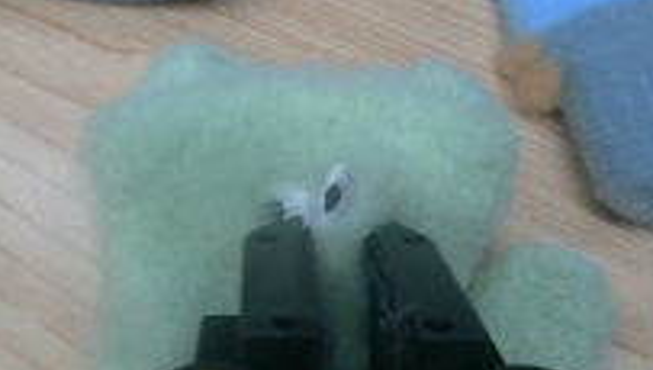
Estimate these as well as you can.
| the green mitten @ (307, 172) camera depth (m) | 0.088 |
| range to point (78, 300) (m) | 0.115 |
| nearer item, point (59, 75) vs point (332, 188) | point (332, 188) |
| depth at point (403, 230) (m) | 0.087 |
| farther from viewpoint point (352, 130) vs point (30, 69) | point (30, 69) |
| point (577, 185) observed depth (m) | 0.141 |
